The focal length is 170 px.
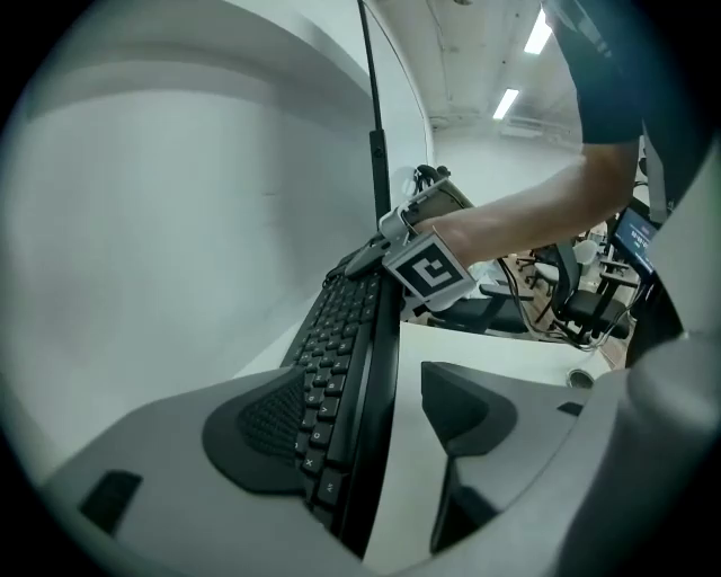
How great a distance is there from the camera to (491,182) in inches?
125.14

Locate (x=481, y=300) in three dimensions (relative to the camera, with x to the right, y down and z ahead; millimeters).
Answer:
(693, 84, 866)

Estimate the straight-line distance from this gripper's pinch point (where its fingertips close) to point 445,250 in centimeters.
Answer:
9.9

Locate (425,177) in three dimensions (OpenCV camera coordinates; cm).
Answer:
(30.6, -52.4, 71.3)

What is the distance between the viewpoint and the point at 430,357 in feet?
0.828

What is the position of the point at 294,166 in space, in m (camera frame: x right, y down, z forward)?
(-0.222, -0.396, 0.474)

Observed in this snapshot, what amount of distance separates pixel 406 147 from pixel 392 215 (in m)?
0.786

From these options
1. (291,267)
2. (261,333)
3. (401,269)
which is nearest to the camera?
(401,269)

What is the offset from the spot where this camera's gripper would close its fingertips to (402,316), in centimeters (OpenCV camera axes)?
(3.9, -1.9, 8.0)

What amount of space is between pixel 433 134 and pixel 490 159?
5.398ft

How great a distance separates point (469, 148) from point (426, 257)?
5326 mm

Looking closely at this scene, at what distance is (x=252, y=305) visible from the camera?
1.439ft

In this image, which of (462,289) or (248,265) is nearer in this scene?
(462,289)

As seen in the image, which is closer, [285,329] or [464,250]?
[464,250]

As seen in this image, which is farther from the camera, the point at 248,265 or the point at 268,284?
the point at 268,284

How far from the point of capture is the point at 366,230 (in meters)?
0.964

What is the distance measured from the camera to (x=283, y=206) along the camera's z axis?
47.6cm

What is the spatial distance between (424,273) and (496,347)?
225mm

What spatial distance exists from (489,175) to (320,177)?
4763mm

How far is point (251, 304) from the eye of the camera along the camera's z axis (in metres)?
0.435

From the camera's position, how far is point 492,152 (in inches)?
114.50

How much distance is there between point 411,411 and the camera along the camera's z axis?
0.187 m

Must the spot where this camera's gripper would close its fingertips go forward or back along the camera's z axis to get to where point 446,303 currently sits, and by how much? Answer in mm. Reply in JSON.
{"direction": "forward", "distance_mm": 42}

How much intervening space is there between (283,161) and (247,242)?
0.280 m

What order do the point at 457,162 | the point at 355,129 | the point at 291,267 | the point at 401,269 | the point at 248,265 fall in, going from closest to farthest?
the point at 401,269
the point at 248,265
the point at 291,267
the point at 355,129
the point at 457,162

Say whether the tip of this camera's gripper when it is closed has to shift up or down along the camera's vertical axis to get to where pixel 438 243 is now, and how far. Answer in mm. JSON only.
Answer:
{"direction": "up", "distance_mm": 85}

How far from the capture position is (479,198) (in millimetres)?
3474
